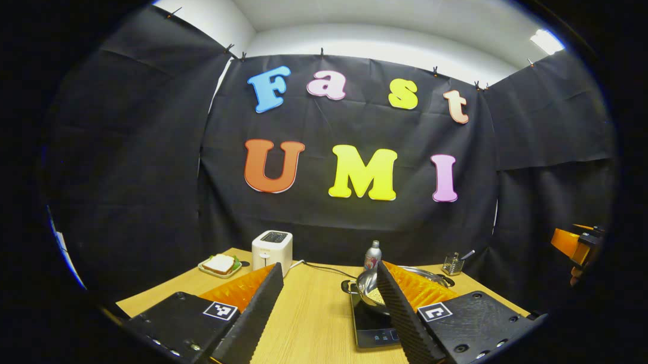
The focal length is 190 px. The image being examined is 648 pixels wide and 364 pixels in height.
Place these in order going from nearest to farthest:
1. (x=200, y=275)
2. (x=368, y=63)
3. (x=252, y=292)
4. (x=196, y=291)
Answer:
(x=252, y=292) → (x=196, y=291) → (x=200, y=275) → (x=368, y=63)

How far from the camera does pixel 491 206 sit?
90.9cm

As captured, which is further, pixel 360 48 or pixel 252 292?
pixel 360 48

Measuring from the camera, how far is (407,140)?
3.398 feet

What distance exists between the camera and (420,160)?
1.009m

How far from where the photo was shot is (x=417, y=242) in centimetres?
93.4

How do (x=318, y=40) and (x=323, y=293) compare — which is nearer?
(x=323, y=293)

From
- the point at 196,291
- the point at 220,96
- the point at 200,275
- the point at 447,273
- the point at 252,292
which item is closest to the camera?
the point at 252,292

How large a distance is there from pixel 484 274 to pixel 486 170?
33.49 inches

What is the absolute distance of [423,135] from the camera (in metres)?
1.028

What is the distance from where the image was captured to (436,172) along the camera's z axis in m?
0.988

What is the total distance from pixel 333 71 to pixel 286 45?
60.6 cm

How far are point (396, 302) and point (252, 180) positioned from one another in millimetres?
959

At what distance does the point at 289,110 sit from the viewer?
100.0 centimetres

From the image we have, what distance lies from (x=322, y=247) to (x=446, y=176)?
858 millimetres

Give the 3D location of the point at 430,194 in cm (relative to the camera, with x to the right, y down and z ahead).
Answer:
(61.0, 8.0, 96.9)

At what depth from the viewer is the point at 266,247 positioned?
1.913 ft

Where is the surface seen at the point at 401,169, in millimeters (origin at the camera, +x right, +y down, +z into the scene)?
(429, -78, 1002)

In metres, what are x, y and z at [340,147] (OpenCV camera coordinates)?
(0.088, -0.211, 0.997)

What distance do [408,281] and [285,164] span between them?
92.4cm

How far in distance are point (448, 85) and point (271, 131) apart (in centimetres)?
134.8

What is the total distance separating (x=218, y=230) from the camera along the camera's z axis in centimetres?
89.0
